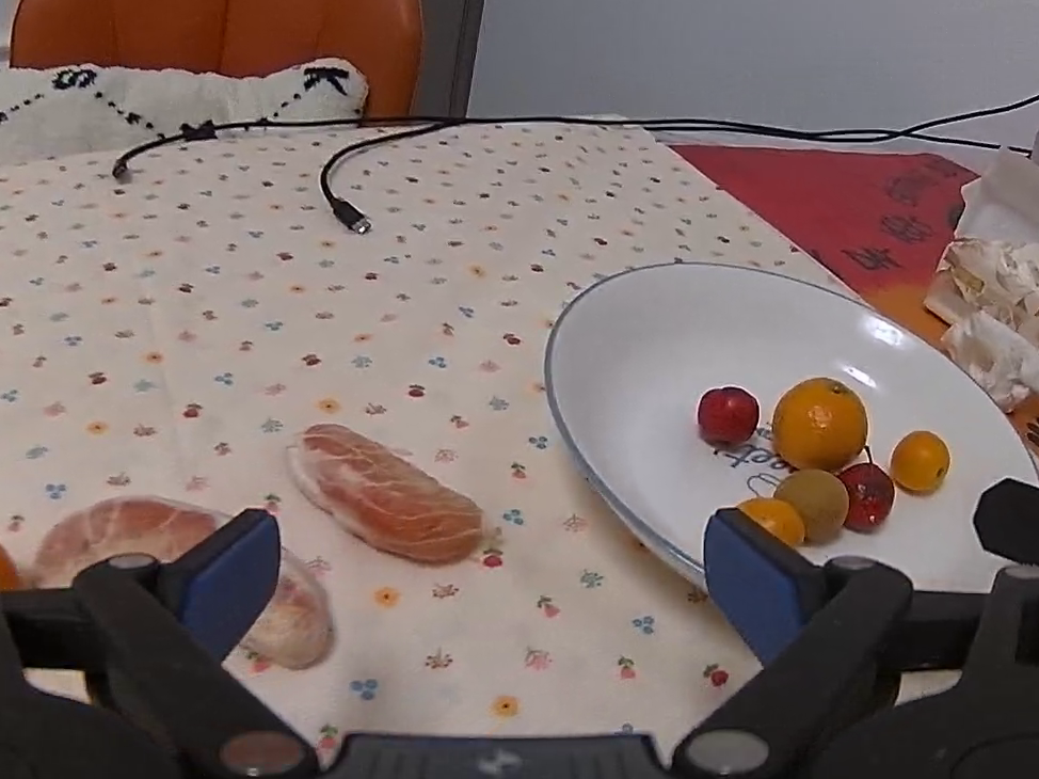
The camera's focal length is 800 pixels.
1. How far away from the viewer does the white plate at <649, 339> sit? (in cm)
It's 32.8 cm away.
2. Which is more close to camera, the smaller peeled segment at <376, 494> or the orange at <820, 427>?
That's the smaller peeled segment.
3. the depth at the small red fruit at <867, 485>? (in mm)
I'd say 264 mm.
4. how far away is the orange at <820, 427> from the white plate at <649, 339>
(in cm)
That's roughly 8.2 cm.
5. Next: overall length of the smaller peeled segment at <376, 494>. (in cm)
around 6.7 cm
